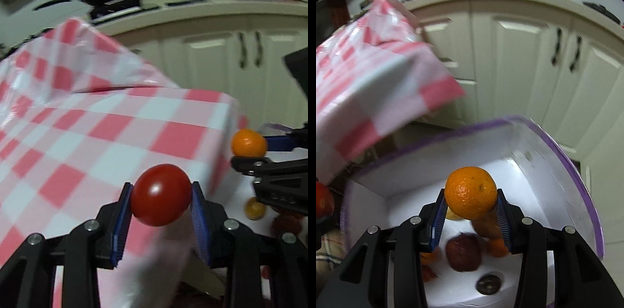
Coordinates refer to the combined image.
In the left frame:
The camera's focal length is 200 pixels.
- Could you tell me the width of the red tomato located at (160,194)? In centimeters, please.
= 4.1
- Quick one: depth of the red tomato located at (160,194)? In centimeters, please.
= 10.7
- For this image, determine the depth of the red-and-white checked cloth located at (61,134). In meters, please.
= 0.299
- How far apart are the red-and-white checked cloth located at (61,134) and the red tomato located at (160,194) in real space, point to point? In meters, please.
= 0.258
